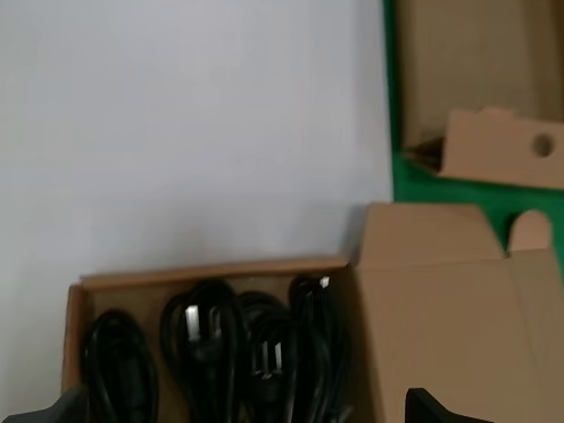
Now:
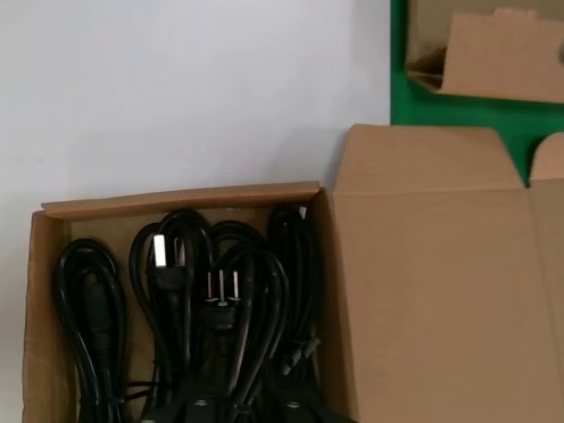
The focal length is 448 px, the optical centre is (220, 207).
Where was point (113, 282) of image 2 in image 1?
[146, 355]
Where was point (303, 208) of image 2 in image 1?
[325, 278]
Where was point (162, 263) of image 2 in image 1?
[196, 335]
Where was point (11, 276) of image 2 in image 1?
[29, 350]
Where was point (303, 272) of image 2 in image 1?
[331, 341]
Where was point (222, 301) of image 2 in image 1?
[266, 374]
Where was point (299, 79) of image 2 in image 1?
[312, 156]
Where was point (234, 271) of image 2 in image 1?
[277, 343]
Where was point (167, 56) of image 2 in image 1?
[191, 131]
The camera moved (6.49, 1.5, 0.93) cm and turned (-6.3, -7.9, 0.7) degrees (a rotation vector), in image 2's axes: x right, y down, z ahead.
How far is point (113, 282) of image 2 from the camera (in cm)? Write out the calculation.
In image 1: (146, 355)
Lens distortion: small
Without the rotation = (146, 355) rotated by (6.3, 7.9, -0.7) degrees = (211, 301)
Parallax in x = 211 − 113 = 98 px
Pixels from centre = 211 − 220 = -9 px
Depth = (focal length × move right − pixels from centre × move ahead) / parallax = (448 × 6.49 − (-9) × 0.93) / 98 = (2907.52 − (-8.37)) / 98 = 2915.89 / 98 = 29.8 cm
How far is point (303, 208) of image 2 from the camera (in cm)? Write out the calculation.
In image 1: (325, 278)
Lens distortion: small
Without the rotation = (325, 278) rotated by (6.3, 7.9, -0.7) degrees = (392, 228)
Parallax in x = 392 − 303 = 89 px
Pixels from centre = 392 − 220 = 172 px
Depth = (focal length × move right − pixels from centre × move ahead) / parallax = (448 × 6.49 − 172 × 0.93) / 89 = (2907.52 − 159.96) / 89 = 2747.56 / 89 = 30.9 cm
